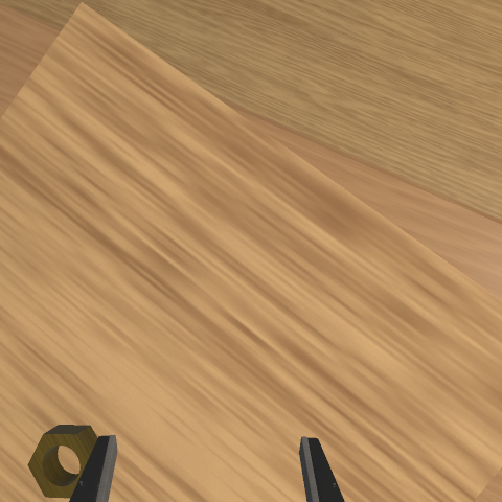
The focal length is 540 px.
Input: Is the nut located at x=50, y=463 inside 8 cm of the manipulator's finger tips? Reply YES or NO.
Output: NO
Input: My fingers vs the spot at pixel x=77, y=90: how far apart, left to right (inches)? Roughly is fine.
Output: Left 2 in
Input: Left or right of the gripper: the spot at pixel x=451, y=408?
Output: Right
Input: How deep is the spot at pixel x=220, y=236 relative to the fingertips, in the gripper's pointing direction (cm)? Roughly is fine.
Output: 10 cm
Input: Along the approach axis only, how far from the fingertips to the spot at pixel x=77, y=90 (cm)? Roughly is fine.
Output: 15 cm
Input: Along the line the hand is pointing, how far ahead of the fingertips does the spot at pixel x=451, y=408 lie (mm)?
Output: 53 mm
